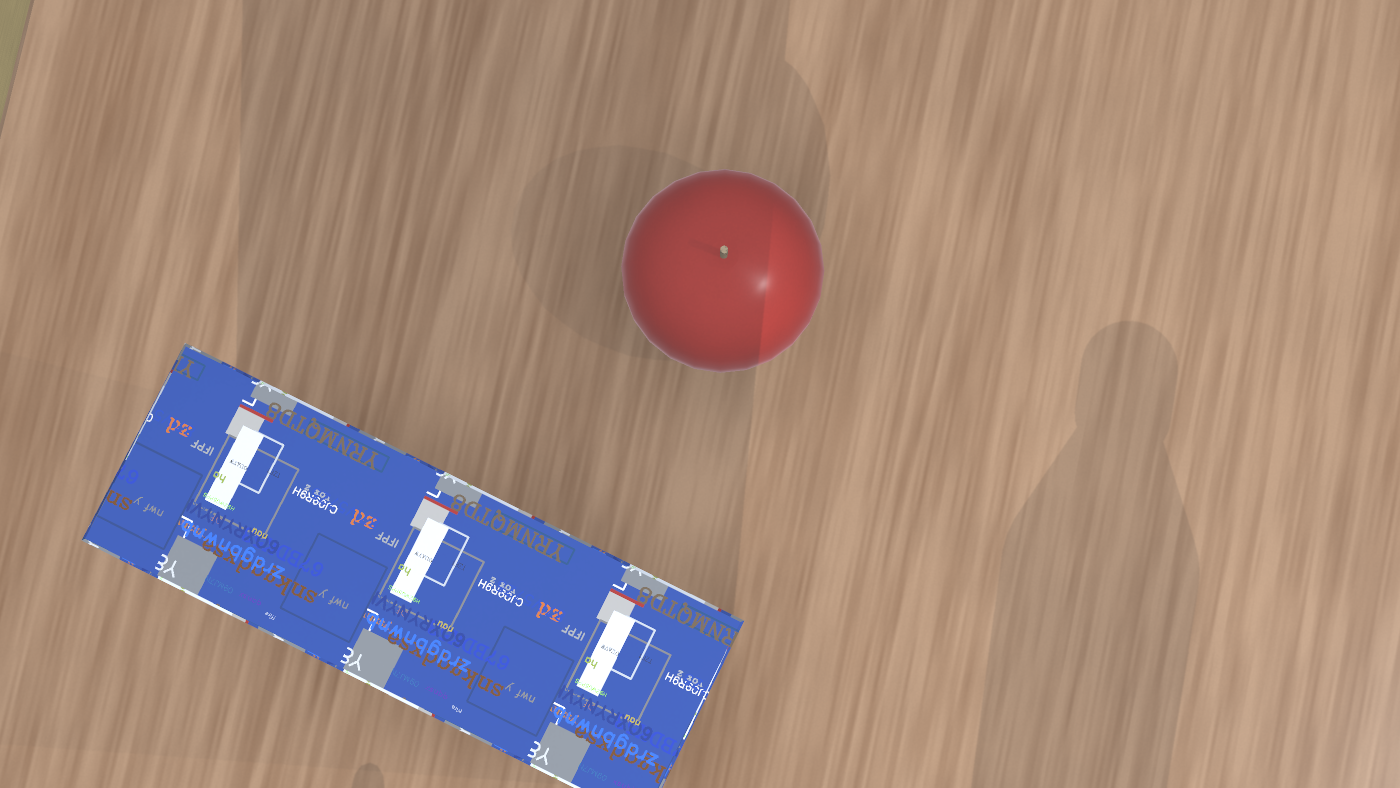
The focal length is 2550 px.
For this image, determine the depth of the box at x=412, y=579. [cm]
65.9 cm
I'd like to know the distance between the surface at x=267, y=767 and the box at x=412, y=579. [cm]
23.8 cm
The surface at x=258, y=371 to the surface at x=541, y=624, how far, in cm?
26.4 cm
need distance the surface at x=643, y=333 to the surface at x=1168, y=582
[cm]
20.1 cm
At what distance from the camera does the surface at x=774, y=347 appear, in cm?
84.6 cm
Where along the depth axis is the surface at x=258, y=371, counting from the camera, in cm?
88.7 cm
